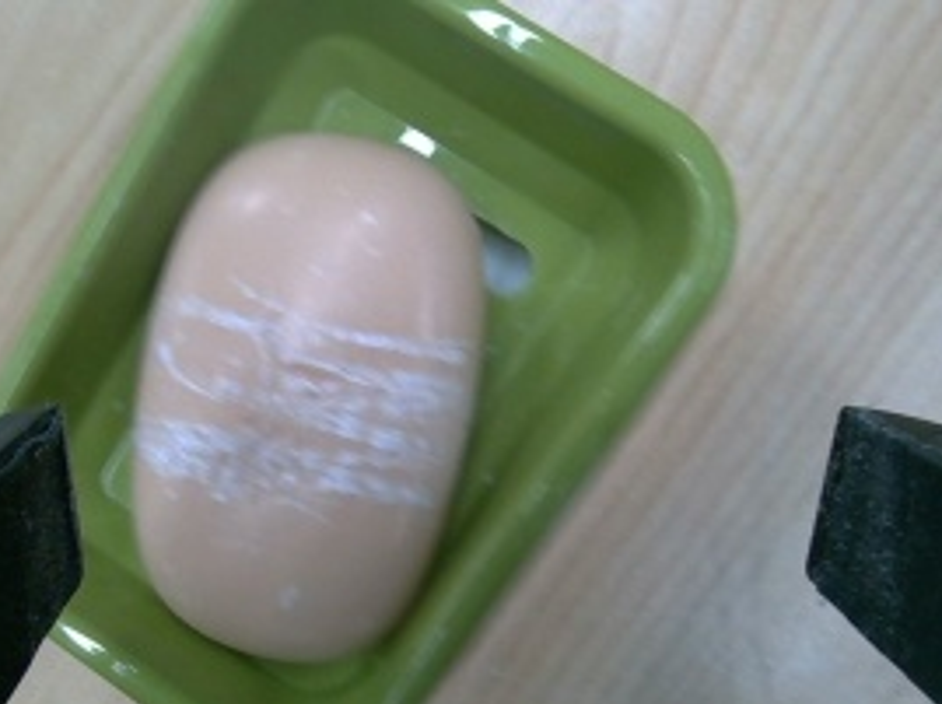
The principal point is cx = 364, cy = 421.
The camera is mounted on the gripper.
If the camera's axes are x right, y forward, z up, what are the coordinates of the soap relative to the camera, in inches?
(-0.3, 4.5, 0.6)
